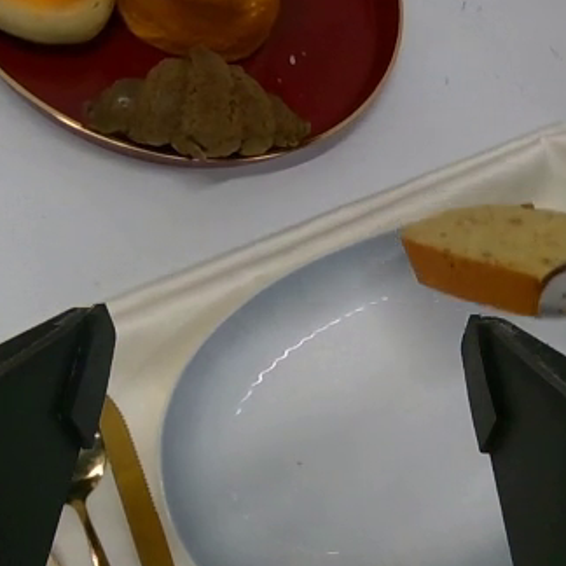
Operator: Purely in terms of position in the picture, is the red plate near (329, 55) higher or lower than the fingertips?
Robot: higher
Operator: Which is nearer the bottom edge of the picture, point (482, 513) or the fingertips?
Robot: point (482, 513)
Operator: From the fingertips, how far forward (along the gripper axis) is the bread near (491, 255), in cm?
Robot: around 10.8 cm
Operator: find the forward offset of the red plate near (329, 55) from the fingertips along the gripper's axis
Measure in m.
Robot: around 0.325 m
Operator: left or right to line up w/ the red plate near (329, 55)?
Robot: right
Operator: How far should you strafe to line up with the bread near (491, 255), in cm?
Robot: right: 8.4 cm
